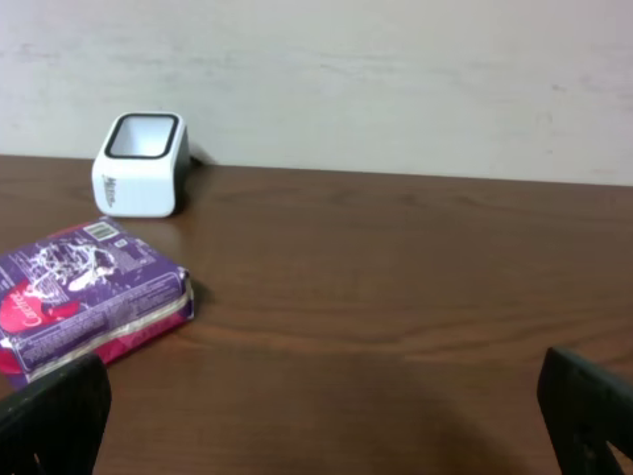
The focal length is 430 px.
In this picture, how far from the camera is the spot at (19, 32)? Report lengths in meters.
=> 0.544
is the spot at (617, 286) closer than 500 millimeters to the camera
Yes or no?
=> Yes
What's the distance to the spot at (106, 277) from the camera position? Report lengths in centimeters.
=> 29.4
